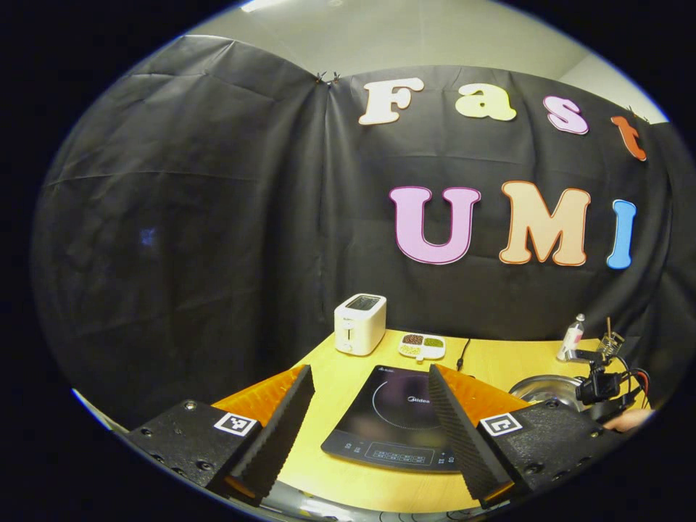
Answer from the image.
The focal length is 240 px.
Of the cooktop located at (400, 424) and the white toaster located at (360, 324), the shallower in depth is the cooktop.
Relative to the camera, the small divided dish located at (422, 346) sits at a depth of 67.3 cm.
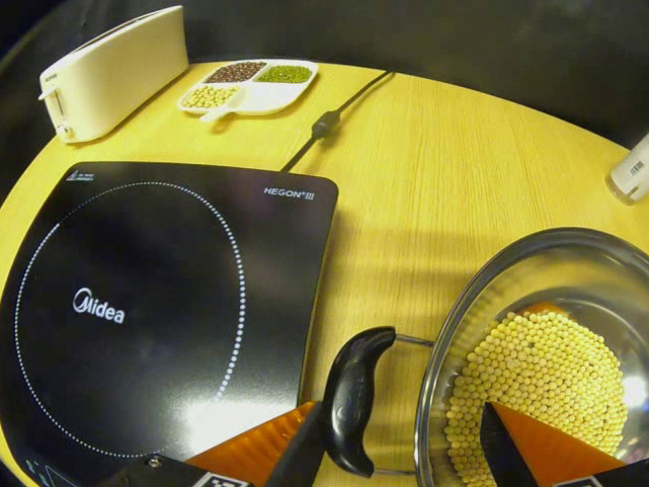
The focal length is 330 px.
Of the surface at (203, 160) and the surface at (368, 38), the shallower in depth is the surface at (203, 160).
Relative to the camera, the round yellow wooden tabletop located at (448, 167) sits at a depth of 28.5 cm.
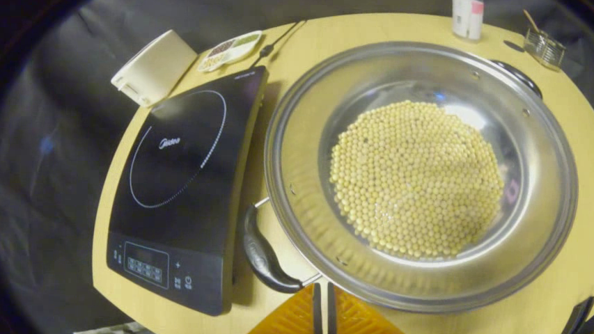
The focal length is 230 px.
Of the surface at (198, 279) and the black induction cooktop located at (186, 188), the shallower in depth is the surface at (198, 279).
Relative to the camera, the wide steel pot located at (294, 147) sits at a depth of 21.0 cm.
